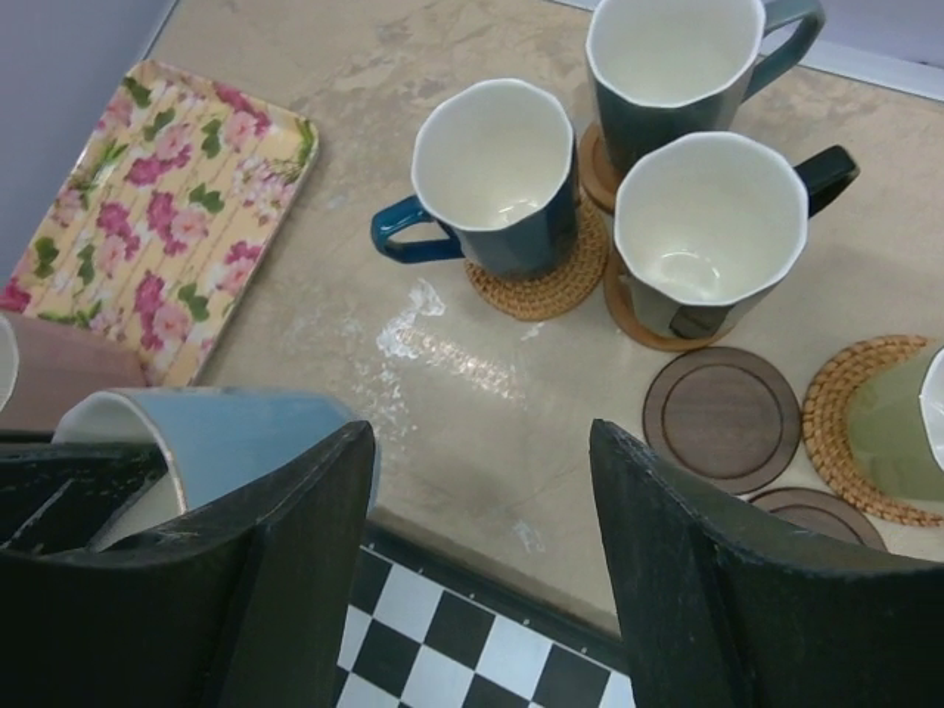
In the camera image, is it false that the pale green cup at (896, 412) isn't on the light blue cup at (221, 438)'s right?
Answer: Yes.
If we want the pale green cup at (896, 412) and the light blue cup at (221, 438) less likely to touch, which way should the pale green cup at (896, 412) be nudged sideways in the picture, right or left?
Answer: Right.
